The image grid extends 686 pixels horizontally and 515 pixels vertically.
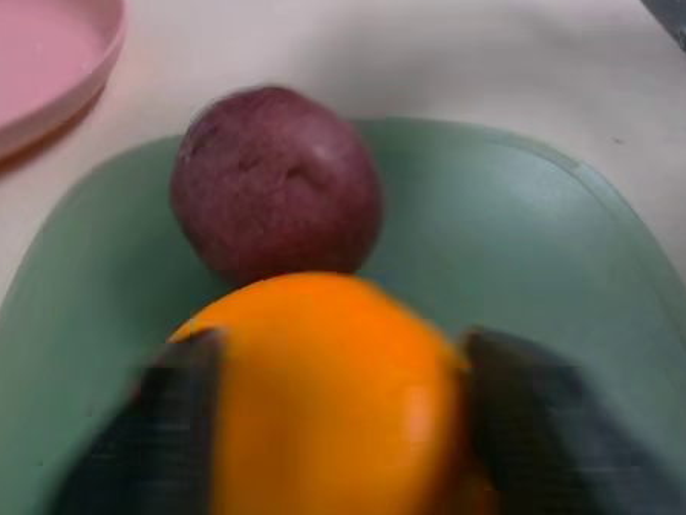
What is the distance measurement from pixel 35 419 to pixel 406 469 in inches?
4.55

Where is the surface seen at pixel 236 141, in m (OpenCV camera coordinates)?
(-0.027, -0.029, 0.151)

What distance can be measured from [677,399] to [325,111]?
0.121 m

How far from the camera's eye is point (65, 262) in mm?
193

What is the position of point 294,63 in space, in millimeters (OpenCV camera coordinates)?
(-23, -91, 290)

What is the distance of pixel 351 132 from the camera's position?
15.7 centimetres

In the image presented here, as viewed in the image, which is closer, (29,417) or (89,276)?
(29,417)

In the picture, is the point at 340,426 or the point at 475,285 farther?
the point at 475,285

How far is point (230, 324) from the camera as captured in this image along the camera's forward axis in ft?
0.359

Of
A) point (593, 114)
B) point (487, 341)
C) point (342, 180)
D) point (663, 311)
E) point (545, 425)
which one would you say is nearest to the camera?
point (545, 425)

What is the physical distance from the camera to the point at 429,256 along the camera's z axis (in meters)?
0.198

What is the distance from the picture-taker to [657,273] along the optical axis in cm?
20.0

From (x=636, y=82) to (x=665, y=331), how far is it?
0.148 meters

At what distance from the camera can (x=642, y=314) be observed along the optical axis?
187 millimetres

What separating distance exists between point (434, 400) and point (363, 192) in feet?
0.236

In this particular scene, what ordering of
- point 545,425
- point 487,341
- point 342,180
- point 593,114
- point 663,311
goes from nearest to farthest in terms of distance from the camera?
point 545,425, point 487,341, point 342,180, point 663,311, point 593,114

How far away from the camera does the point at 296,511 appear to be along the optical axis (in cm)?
8.3

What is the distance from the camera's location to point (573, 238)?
0.208 m

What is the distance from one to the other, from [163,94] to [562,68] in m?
0.183

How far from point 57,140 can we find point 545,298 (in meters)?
0.199

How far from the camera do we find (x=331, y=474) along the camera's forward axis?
0.085 m

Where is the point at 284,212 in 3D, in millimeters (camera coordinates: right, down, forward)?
(-15, -11, 149)

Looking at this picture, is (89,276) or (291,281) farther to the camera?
(89,276)
